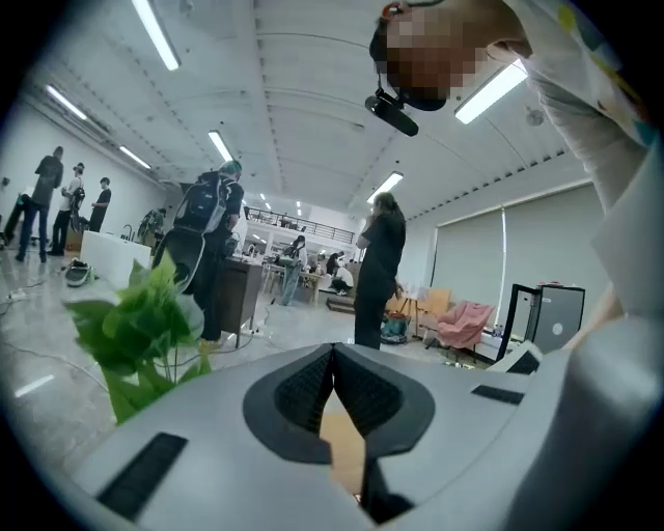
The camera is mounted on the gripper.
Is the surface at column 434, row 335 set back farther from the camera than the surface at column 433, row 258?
no
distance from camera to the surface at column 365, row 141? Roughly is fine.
200cm, roughly.
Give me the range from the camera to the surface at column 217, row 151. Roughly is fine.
I'd estimate 253cm.
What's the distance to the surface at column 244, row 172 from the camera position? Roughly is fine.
Depth: 337cm.
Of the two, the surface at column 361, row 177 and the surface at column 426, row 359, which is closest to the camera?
Looks like the surface at column 426, row 359.
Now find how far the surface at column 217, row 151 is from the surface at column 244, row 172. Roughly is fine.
Roughly 89cm in a straight line.
